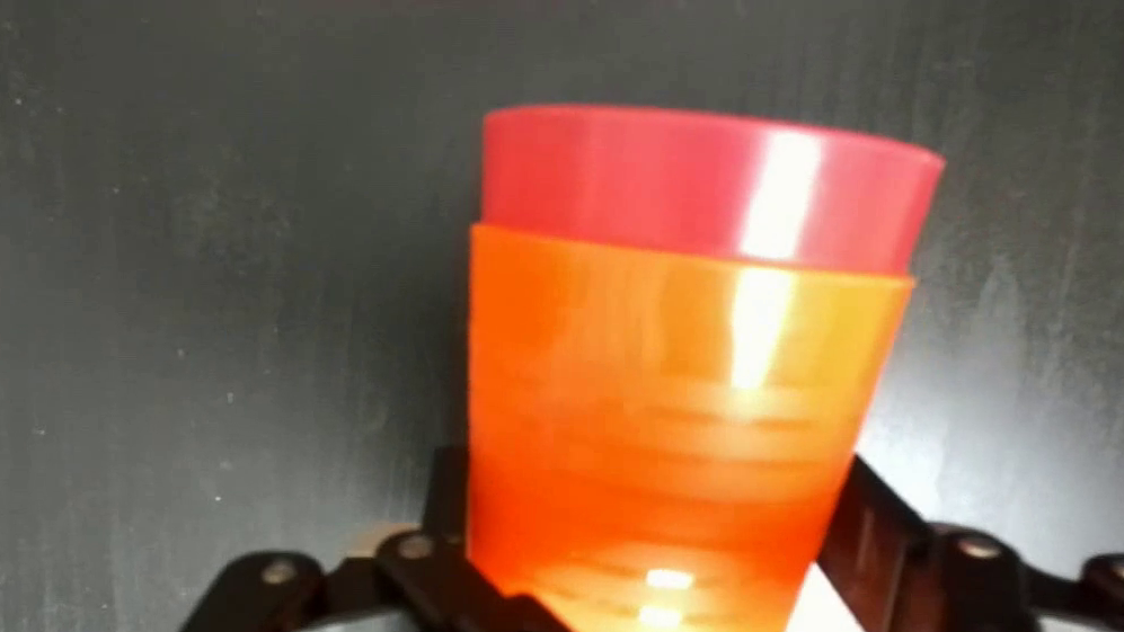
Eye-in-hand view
Give me the depth of the red cup @ column 722, row 187. Use cm. Answer in a sentence.
It's about 10.9 cm away.
Give me the depth of the orange plastic cup @ column 676, row 370. Use cm. Answer in a sentence.
It's about 11.7 cm away.
4 cm of clearance, enough for the red cup @ column 722, row 187?
yes
how long is the red cup @ column 722, row 187 actually, not in the image
Use cm. Answer in a sentence.
I'd say 6.8 cm.
